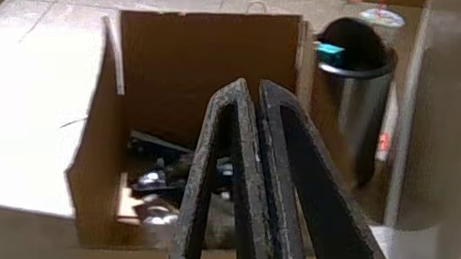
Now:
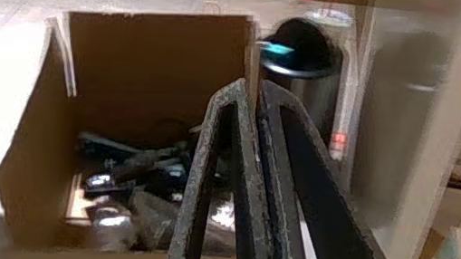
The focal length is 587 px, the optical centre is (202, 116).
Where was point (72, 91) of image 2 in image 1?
[120, 90]
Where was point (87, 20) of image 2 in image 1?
[137, 19]
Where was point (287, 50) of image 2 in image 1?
[337, 49]
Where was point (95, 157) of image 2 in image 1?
[144, 155]
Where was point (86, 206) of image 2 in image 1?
[134, 204]
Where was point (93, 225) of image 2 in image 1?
[144, 223]
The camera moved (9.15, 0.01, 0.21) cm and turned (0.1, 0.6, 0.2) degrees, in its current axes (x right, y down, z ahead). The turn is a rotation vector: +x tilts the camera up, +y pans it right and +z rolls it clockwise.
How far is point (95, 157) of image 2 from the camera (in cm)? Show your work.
In image 1: (144, 155)
Lens distortion: small
Without the rotation = (144, 155) rotated by (-0.1, -0.6, -0.2) degrees = (138, 156)
Disparity in x = 138 - 95 = 43 px
Pixels from centre = 138 - 202 = -64 px
Depth = (focal length * move right - pixels from centre * move ahead) / disparity = (587 * 9.15 - (-64) * 0.21) / 43 = (5371.05 - (-13.44)) / 43 = 5384.49 / 43 = 125.2 cm
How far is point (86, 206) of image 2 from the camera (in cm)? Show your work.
In image 1: (134, 204)
Lens distortion: small
Without the rotation = (134, 204) rotated by (-0.1, -0.6, -0.2) degrees = (128, 205)
Disparity in x = 128 - 86 = 42 px
Pixels from centre = 128 - 202 = -74 px
Depth = (focal length * move right - pixels from centre * move ahead) / disparity = (587 * 9.15 - (-74) * 0.21) / 42 = (5371.05 - (-15.54)) / 42 = 5386.59 / 42 = 128.3 cm
